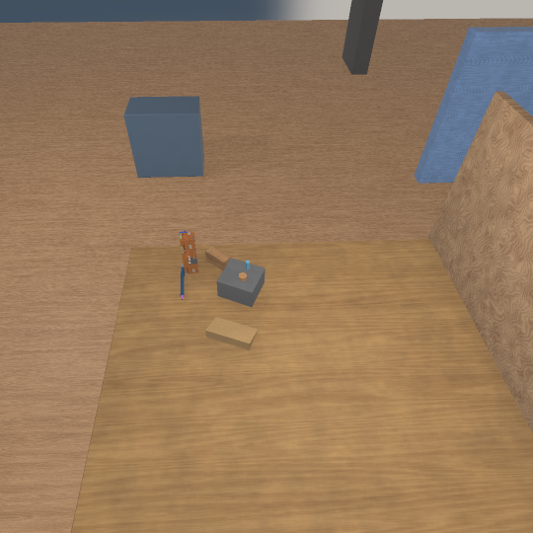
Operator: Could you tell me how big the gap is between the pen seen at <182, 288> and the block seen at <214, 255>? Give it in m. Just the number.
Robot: 0.062
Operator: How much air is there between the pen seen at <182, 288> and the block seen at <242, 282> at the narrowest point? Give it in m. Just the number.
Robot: 0.088
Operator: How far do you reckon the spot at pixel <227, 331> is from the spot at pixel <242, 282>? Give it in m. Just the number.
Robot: 0.129
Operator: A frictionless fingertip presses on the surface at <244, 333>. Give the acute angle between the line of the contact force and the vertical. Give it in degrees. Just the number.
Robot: 25
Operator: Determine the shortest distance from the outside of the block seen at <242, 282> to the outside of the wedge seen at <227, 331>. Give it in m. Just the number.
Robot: 0.058
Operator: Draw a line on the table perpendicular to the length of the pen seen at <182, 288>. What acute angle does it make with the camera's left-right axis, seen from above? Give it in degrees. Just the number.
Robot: 10
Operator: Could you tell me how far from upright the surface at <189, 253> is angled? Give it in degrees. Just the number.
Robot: 0
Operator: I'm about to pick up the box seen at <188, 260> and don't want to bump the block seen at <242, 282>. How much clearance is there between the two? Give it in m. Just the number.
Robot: 0.083
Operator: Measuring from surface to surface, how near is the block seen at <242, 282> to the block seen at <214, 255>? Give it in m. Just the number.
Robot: 0.016
